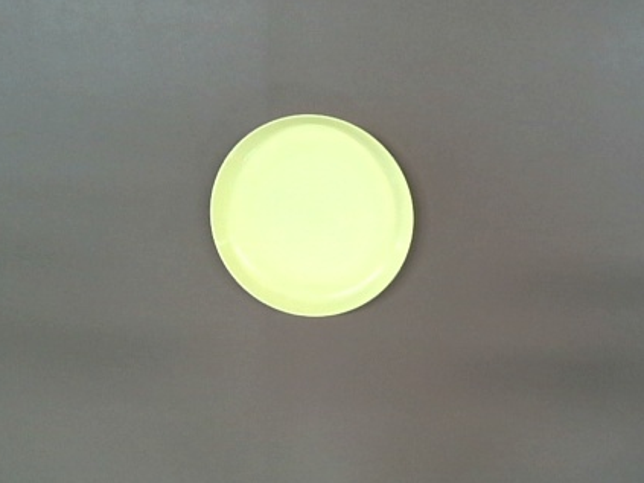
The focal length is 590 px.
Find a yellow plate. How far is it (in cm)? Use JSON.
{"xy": [309, 203], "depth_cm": 54.7}
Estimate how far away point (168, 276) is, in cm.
57.2
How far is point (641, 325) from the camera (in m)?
0.579
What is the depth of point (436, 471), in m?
0.631
